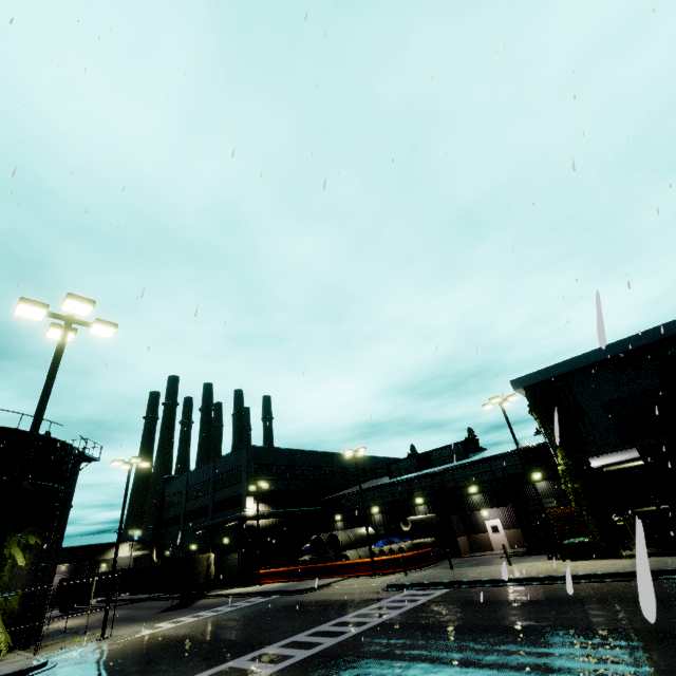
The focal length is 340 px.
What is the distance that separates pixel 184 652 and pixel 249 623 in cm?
448

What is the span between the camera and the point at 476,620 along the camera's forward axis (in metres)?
12.2

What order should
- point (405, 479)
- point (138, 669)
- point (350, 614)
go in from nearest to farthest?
1. point (138, 669)
2. point (350, 614)
3. point (405, 479)

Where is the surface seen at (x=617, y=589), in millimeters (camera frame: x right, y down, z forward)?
(10913, 9840, 13203)

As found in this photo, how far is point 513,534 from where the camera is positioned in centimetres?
3100

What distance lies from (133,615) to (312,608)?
833 inches

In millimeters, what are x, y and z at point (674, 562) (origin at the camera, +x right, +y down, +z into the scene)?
(14829, 9893, 14898)

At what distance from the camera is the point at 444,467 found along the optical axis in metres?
35.6

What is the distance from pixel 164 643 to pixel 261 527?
82.2ft

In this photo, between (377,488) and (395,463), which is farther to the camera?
(395,463)

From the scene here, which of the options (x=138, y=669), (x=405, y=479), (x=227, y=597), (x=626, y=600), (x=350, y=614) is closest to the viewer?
(x=626, y=600)

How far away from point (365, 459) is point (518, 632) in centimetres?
5097

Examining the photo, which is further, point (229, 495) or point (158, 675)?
point (229, 495)

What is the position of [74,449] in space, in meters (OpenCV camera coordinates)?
(-20.52, 8.67, 26.31)

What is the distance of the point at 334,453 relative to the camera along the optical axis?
54750mm

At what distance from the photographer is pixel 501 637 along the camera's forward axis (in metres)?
10.2

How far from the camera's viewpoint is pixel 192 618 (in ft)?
74.7

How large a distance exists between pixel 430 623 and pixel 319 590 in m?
16.5

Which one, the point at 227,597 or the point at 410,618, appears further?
the point at 227,597

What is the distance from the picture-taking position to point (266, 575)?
35.8 meters

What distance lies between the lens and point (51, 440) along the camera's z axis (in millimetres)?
24438

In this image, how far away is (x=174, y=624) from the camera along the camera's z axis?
21484mm

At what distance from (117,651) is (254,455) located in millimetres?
27407
